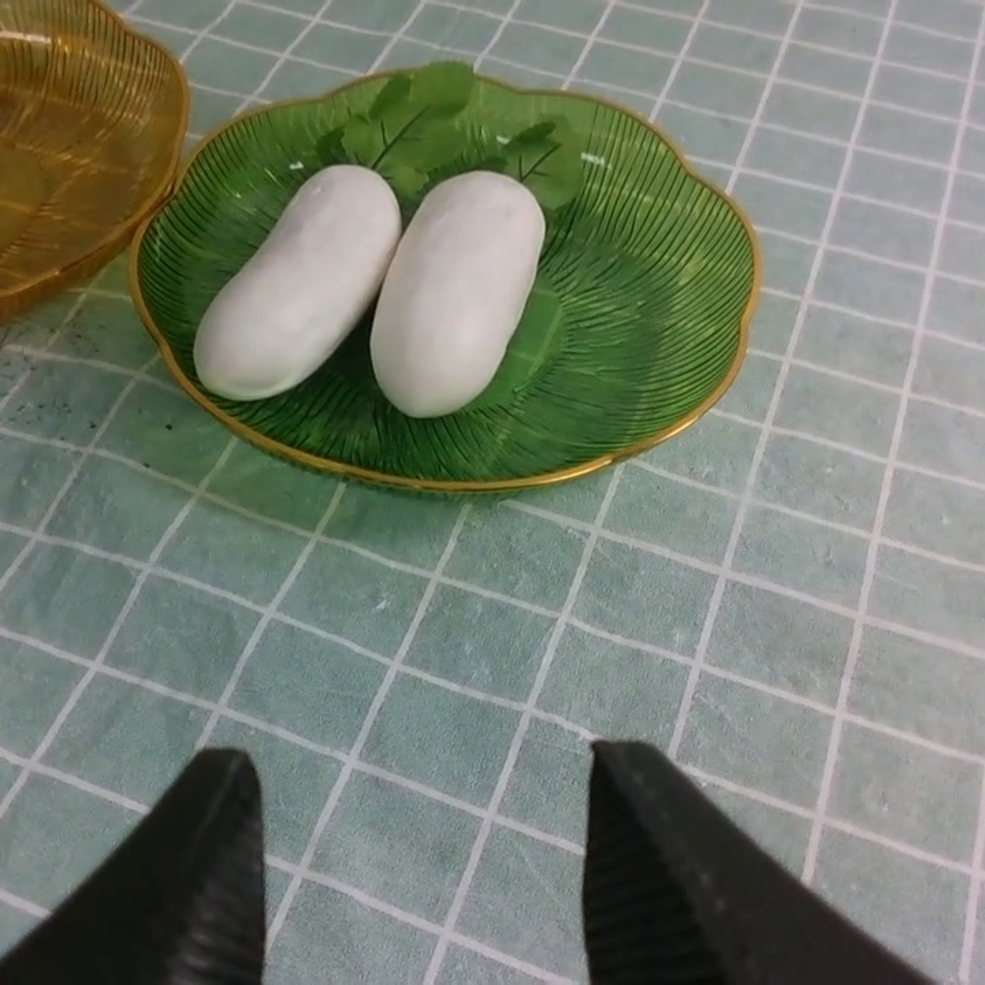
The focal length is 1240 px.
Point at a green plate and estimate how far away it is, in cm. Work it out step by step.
Position in the image: (629, 344)
Edge pixels: (159, 211), (745, 353)
Apparent span = √((745 - 159)² + (353 - 211)²) = 603 px
Actual span ≈ 24.8 cm
Distance = focal length · actual span / apparent span = 1240 · 24.8 / 603 = 51.0 cm
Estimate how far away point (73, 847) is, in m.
0.39
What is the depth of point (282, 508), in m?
0.47
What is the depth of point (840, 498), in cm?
47.8
